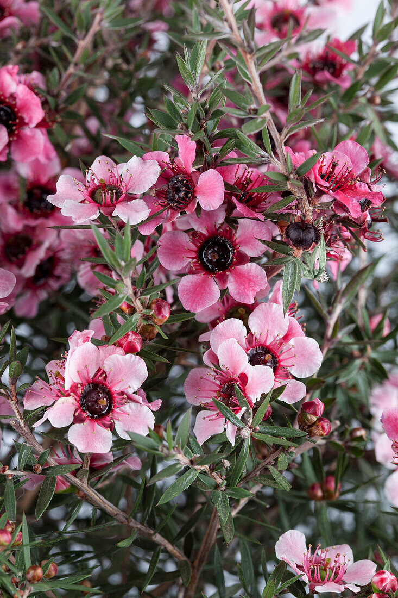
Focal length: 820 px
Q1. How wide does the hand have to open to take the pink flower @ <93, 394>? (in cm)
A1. The pink flower @ <93, 394>: about 2.2 cm.

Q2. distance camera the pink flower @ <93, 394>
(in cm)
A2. I'd say 15.0 cm.

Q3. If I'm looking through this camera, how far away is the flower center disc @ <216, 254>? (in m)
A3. Close to 0.160 m.

